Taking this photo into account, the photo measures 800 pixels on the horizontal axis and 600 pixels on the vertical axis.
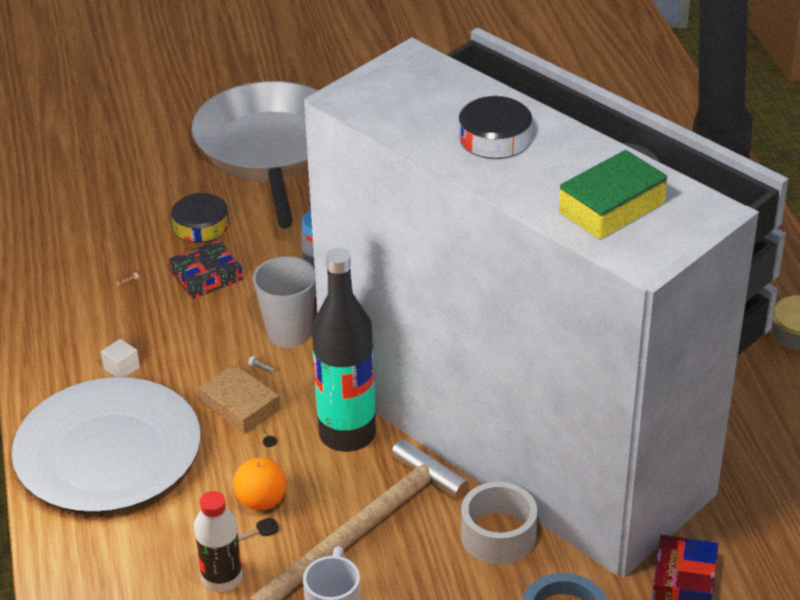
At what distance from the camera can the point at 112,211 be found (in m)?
2.684

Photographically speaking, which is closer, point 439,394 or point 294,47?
point 439,394

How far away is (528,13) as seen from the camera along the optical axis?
3101 millimetres

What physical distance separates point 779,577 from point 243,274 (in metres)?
0.904

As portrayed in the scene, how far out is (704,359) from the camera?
1996mm

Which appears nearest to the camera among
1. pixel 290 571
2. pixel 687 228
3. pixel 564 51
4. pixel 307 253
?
pixel 687 228

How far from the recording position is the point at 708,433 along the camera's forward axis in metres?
2.104

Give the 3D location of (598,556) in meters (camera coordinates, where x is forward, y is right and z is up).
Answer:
(2.127, 0.242, -0.312)

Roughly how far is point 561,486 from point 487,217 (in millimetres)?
367

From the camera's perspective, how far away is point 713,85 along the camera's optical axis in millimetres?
2517

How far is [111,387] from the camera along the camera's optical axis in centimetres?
235.7

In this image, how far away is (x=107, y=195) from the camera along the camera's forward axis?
2.715 meters

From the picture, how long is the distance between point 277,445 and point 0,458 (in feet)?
3.337

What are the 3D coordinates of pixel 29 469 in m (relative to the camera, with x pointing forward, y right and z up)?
(2.246, -0.476, -0.218)

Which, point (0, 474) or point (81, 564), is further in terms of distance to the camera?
point (0, 474)

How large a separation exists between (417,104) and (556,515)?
0.531 metres

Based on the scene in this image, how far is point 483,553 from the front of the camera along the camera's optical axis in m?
2.129

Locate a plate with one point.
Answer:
(106, 443)
